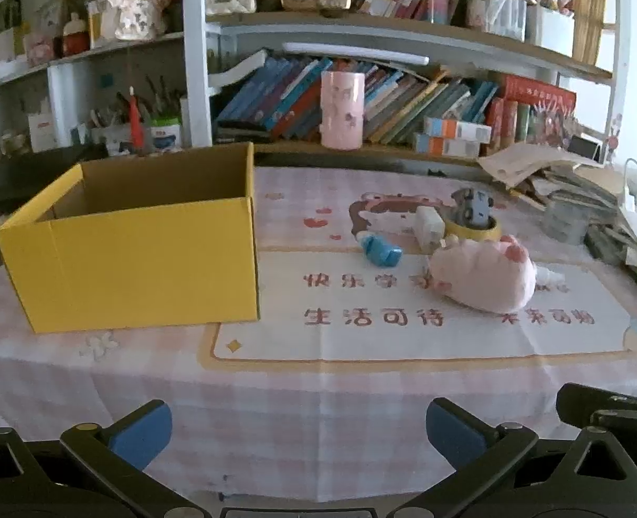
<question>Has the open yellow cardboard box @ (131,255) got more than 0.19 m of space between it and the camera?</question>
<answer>yes</answer>
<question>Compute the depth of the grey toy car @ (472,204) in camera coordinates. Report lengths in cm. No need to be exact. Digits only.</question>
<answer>49</answer>
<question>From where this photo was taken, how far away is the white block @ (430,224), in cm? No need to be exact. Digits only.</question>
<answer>47</answer>
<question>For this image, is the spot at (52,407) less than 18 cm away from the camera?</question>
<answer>no</answer>
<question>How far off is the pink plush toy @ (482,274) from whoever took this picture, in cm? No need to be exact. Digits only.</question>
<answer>35</answer>
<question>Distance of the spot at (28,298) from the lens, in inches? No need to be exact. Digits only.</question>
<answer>12</answer>
